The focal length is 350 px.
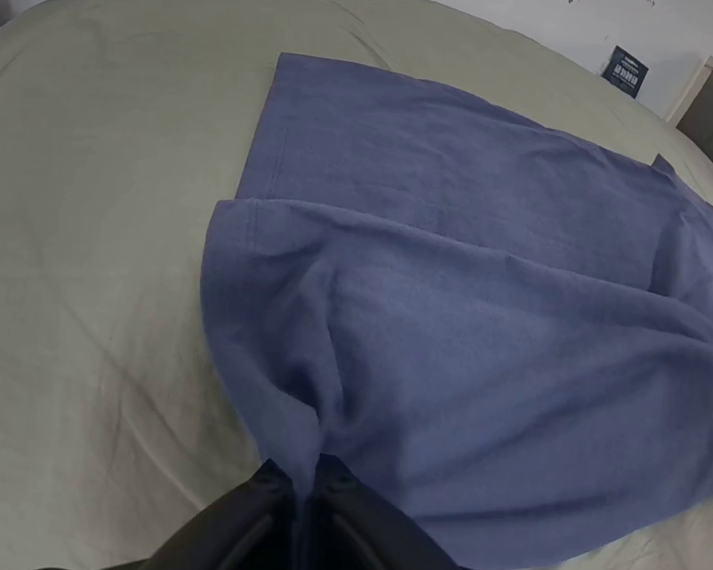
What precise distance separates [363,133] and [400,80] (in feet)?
0.326

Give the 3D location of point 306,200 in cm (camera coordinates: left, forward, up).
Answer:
(2.5, 17.5, 4.3)

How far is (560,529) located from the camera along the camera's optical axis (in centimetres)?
11.7

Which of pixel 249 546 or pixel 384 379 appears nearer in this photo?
pixel 249 546

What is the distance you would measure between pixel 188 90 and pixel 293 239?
6.95 inches

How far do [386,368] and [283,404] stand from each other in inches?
1.58

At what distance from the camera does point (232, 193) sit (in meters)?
0.171

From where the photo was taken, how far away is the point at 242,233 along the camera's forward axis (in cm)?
14.7

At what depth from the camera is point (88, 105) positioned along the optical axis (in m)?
0.198

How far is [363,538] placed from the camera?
0.206 feet

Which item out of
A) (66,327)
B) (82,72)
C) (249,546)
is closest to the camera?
(249,546)

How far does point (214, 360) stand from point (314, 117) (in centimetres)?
17.4

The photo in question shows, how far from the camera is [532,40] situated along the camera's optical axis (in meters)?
0.720

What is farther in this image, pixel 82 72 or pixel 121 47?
pixel 121 47

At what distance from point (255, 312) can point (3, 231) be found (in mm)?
166

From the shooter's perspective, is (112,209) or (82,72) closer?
(112,209)

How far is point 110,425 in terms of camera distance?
0.101m

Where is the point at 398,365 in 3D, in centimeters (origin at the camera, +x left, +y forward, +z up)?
(-1.6, 13.1, -3.0)

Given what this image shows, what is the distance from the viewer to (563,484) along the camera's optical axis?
13.0 cm

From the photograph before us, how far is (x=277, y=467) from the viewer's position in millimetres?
93

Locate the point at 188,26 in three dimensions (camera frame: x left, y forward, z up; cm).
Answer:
(18.1, 30.9, 31.0)

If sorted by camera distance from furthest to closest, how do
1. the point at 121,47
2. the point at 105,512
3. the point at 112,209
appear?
the point at 121,47 > the point at 112,209 > the point at 105,512

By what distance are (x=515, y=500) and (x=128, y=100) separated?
0.345 m
